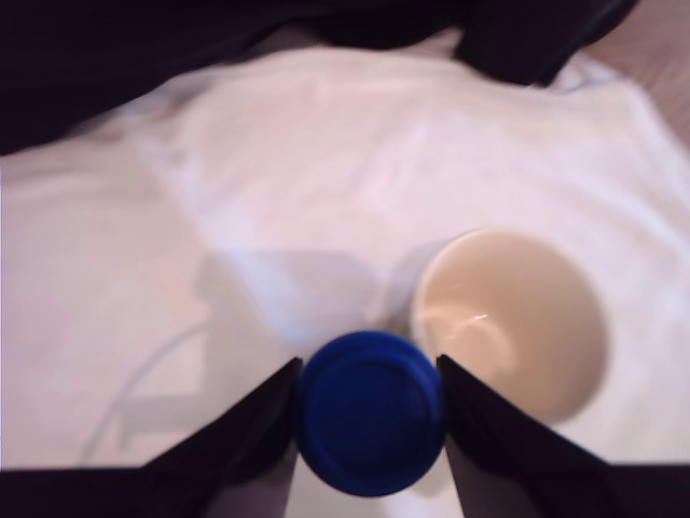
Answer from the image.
**How do point [264, 365] and the blue coffee capsule at [370, 412] compare, which is closer to the camera? Return JSON.**
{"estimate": "blue coffee capsule at [370, 412]"}

**How do point [638, 140] and point [76, 235] compare, which is closer to the camera? Return JSON.**
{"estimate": "point [76, 235]"}

**How do point [150, 179] and point [35, 282] compare, which is closer to the camera? Return JSON.**
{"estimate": "point [35, 282]"}

